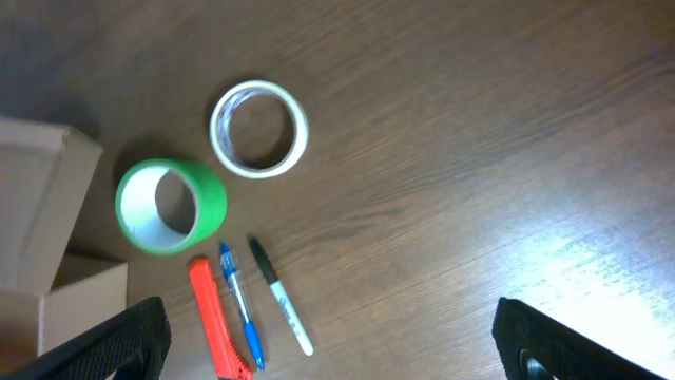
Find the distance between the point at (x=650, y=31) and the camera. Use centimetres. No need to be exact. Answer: 30 centimetres
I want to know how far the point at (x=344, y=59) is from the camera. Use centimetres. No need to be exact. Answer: 33 centimetres
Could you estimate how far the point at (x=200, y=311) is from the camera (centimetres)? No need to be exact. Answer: 37 centimetres
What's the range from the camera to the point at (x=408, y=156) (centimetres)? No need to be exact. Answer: 34 centimetres
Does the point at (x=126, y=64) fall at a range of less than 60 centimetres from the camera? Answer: yes
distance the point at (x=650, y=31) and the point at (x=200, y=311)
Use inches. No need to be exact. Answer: 20 inches
